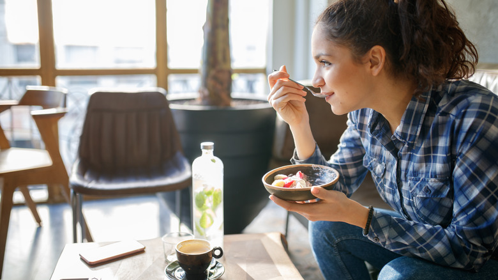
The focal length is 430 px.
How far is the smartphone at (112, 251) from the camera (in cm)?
119.5
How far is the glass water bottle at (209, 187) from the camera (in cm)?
130.7
